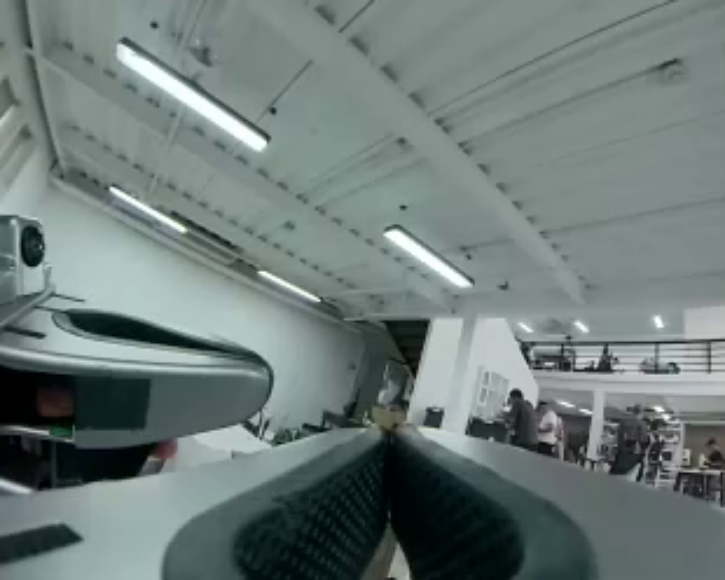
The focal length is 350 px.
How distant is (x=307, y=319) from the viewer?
251.71 inches

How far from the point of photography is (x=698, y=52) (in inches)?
47.83

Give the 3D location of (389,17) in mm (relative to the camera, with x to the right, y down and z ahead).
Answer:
(151, -1739, 1868)

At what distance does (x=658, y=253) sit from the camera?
126.56 inches

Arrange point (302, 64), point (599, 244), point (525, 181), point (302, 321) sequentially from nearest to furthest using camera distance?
point (302, 64)
point (525, 181)
point (599, 244)
point (302, 321)

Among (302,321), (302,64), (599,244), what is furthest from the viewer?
(302,321)

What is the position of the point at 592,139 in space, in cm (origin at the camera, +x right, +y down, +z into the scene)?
(173.7, -110.6, 219.4)

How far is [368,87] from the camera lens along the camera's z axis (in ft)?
7.768

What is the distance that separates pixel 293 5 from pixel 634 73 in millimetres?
2297

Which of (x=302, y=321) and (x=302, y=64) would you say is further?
(x=302, y=321)

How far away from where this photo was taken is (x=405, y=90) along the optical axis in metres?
2.433

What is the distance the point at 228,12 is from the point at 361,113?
1.380 metres

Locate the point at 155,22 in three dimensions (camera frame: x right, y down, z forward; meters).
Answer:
(-1.912, -2.317, 2.401)

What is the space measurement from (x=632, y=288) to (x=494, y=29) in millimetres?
3705

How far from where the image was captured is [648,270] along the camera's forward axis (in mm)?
3585

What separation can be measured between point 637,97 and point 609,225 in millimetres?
1699

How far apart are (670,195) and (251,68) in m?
3.883

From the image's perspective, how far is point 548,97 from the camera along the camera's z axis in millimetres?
2024

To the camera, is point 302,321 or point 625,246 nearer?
point 625,246

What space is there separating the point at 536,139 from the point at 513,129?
20.5cm

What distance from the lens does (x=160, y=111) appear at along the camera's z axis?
3753 millimetres

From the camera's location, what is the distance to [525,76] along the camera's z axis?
1934 mm
